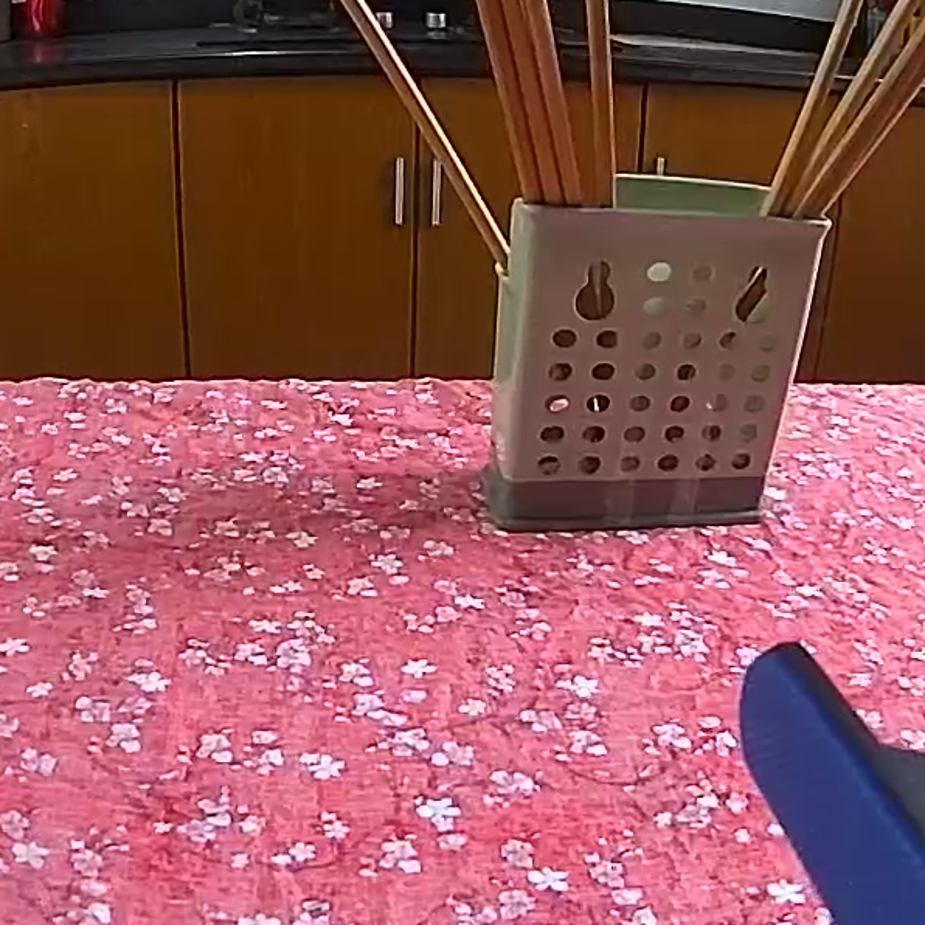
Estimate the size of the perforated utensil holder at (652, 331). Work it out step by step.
True span ≈ 15.4 cm
Opposite edges: (642, 525), (670, 181)
Span in the image = √((670 - 642)² + (525 - 181)²) = 345 px
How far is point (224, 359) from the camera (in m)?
1.587
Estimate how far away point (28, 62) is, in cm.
140.6
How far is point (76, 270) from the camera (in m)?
1.500
